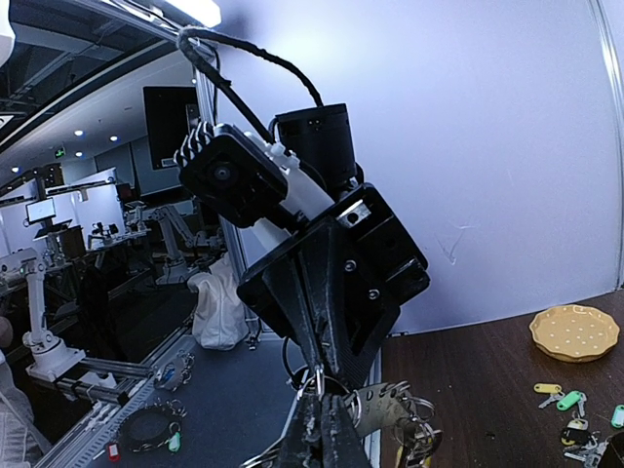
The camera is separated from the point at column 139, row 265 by three hundred ninety-six centimetres.
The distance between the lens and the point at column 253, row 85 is seventy centimetres.
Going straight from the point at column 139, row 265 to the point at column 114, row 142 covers one hundred seventy-seven centimetres.
